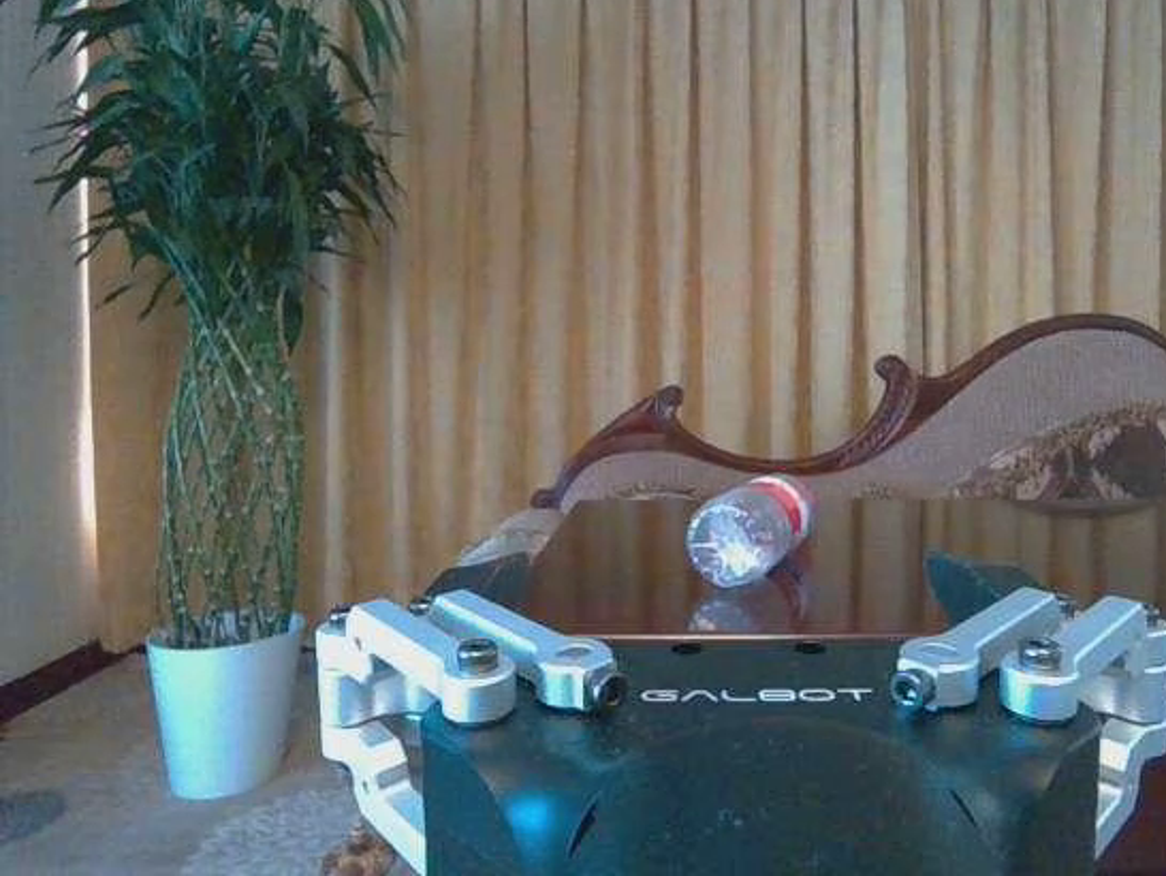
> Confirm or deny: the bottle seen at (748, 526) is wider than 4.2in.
no
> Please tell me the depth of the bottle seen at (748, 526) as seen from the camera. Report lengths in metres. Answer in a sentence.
From the viewpoint of this photo, the bottle seen at (748, 526) is 0.583m away.
